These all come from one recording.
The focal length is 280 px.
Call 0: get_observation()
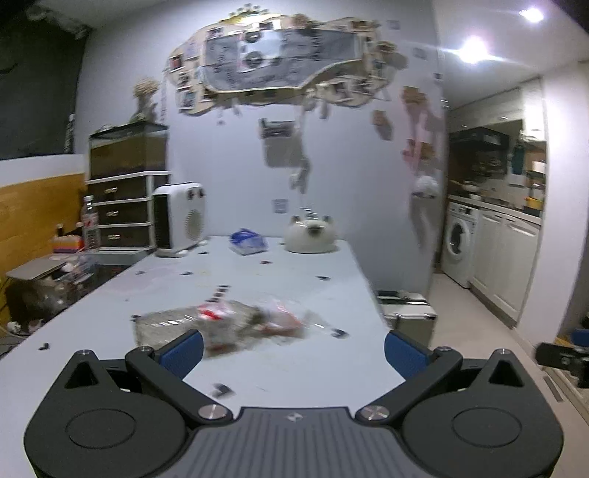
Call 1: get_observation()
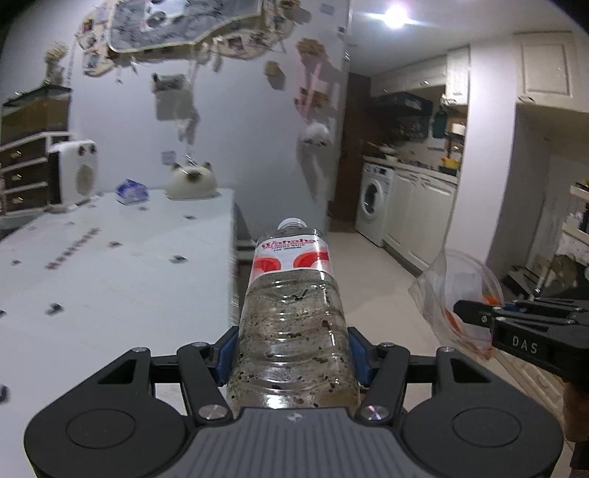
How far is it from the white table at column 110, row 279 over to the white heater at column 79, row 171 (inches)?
Around 25.7 inches
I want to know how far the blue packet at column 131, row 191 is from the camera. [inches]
Around 29.5 inches
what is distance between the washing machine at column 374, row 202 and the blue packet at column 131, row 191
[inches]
Around 97.5 inches
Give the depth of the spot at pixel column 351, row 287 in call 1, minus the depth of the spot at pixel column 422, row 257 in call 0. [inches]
33.6 inches
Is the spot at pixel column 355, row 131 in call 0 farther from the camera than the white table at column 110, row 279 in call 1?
Yep
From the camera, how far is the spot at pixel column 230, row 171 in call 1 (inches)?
Around 40.0 inches
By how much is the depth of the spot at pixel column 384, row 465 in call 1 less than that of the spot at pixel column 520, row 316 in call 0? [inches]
58.2 inches
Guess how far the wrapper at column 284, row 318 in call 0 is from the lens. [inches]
Around 17.6 inches
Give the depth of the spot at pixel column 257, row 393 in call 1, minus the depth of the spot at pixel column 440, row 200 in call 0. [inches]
-35.6 inches
